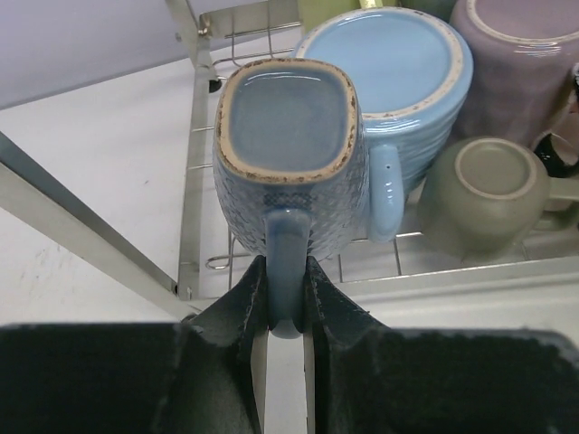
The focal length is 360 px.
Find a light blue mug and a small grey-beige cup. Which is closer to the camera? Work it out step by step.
Light blue mug: at (290, 151), depth ~ 10.3 cm
Small grey-beige cup: at (487, 192), depth ~ 18.2 cm
Comparison: 10.3 < 18.2
Answer: light blue mug
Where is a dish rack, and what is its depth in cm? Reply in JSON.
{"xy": [403, 267], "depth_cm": 26.7}
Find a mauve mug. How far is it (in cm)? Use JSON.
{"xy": [523, 41], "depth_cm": 18.1}
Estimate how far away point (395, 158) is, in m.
0.18
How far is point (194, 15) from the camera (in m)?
0.33
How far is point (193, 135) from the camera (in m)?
0.35
